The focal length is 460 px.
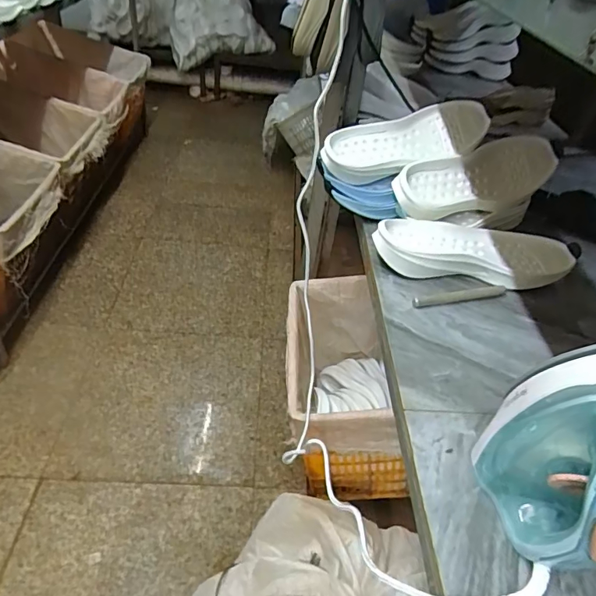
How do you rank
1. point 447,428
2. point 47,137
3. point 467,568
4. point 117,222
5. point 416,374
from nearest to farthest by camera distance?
point 467,568, point 447,428, point 416,374, point 47,137, point 117,222

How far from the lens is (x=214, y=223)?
94.59 inches

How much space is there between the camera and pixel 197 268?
2.140 m

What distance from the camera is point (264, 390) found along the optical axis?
5.457 ft

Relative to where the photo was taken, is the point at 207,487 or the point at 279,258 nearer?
the point at 207,487

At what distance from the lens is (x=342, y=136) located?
2.488 feet

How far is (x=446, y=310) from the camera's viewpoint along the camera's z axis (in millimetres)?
621

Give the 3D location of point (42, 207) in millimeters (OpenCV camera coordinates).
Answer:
(-878, -310, 1590)

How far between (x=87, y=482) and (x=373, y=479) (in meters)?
0.824

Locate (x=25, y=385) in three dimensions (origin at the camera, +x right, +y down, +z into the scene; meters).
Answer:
(-0.933, 0.300, 1.583)

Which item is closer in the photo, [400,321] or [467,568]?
[467,568]

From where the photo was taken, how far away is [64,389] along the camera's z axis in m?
1.591

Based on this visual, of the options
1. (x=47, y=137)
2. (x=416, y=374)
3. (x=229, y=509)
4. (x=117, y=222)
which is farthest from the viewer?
(x=117, y=222)

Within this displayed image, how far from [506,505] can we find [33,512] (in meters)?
1.316

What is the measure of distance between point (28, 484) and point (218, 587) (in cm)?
73.9

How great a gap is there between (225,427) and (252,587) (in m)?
0.655

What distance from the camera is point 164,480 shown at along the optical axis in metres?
1.381

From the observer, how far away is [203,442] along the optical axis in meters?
1.483

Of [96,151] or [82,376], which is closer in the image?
[82,376]

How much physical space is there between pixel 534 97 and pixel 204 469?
1357 mm

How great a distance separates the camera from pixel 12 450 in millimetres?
1395

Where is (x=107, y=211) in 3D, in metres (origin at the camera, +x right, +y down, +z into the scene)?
(-1.015, -0.463, 2.461)

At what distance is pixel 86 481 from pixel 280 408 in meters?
0.629
